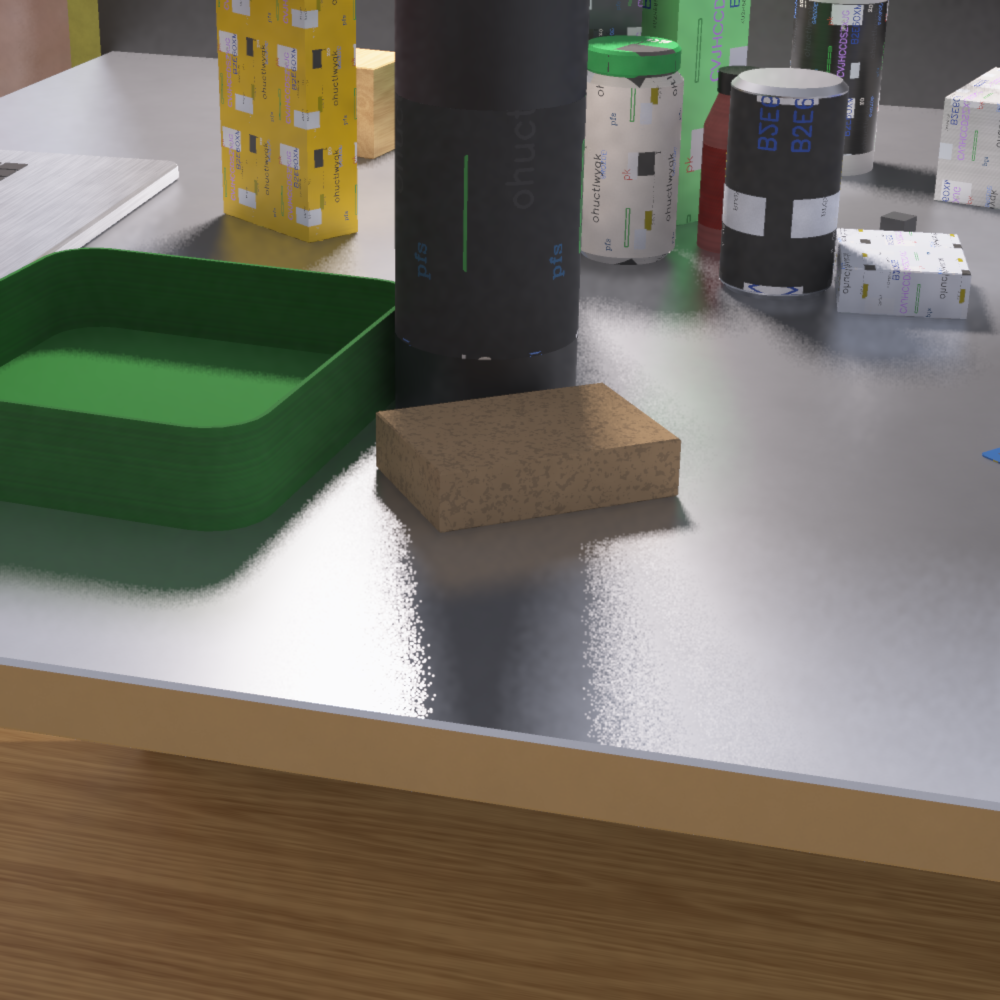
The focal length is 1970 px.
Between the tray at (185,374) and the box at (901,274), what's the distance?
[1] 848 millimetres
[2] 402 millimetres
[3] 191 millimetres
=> 2
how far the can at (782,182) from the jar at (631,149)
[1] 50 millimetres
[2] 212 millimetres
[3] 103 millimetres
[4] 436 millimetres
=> 3
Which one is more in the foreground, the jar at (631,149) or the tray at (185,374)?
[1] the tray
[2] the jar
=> 1
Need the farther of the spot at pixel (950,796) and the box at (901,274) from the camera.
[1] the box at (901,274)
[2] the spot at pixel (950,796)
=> 1
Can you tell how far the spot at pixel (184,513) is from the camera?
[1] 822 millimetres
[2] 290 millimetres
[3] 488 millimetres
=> 1
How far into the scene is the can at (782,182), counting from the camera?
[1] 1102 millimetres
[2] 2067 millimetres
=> 1
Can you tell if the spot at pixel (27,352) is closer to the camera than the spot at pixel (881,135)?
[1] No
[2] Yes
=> 2
